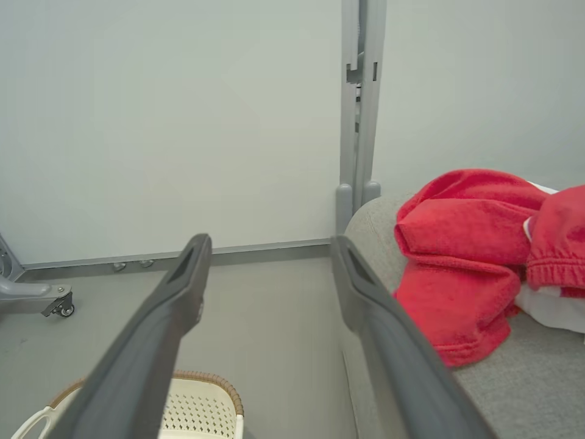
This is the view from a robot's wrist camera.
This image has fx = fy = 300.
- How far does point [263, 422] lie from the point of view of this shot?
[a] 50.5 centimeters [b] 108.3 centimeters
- [a]
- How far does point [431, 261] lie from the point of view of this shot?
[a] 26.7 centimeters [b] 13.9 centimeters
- [a]
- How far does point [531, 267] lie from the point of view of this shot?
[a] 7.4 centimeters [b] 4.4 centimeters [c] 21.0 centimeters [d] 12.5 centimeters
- [c]
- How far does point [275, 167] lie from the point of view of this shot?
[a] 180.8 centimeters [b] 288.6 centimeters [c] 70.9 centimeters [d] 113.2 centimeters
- [c]
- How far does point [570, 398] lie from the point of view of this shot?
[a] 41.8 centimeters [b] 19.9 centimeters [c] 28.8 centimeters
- [b]
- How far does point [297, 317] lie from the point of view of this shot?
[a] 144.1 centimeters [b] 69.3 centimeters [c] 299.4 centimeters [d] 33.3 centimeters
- [b]
